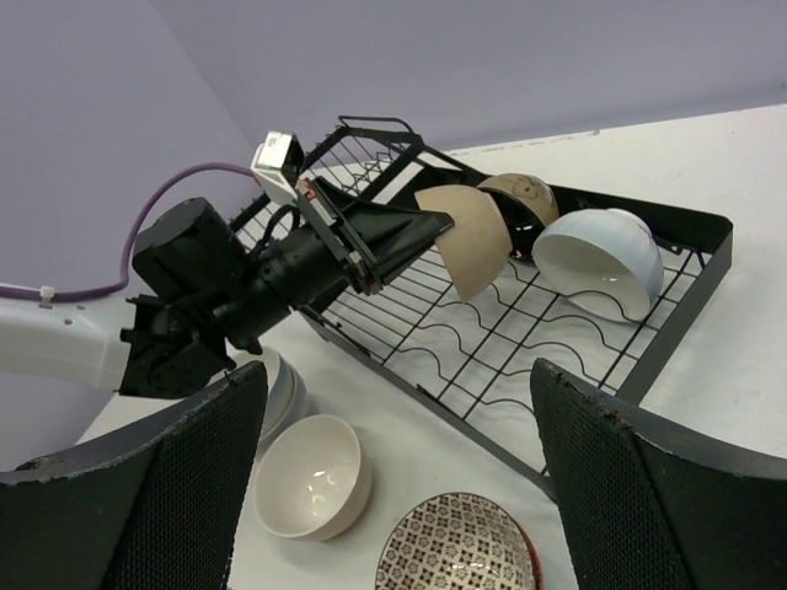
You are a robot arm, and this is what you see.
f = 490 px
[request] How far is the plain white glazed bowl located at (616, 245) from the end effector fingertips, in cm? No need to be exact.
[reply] Around 31 cm
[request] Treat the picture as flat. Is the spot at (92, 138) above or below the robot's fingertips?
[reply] Above
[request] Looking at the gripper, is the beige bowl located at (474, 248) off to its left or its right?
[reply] Right
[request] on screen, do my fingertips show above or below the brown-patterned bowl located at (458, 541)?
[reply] Above
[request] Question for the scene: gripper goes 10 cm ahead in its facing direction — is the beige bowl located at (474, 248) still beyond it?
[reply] Yes
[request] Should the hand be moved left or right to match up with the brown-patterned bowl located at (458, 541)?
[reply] Right
